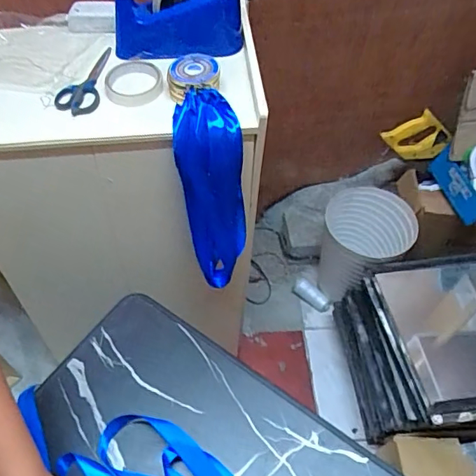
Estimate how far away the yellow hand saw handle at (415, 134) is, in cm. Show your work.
Edges: (394, 152), (444, 125)
Real size ~ 13.7 cm
Size in the image = sqrt((444 - 394)**2 + (152 - 125)**2) = 57 px
Focal length ~ 480 px
Depth = focal length * real size / size in the image = 480 * 13.7 / 57 = 115.4 cm
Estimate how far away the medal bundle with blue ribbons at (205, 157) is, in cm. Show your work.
Edges: (201, 54), (219, 289)
Real size ~ 38.1 cm
Size in the image = sqrt((219 - 201)**2 + (289 - 54)**2) = 236 px
Depth = focal length * real size / size in the image = 480 * 38.1 / 236 = 77.5 cm
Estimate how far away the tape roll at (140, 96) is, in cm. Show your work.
Edges: (104, 84), (163, 84)
Real size ~ 9.2 cm
Size in the image = 163 - 104 = 59 px
Depth = focal length * real size / size in the image = 480 * 9.2 / 59 = 74.8 cm
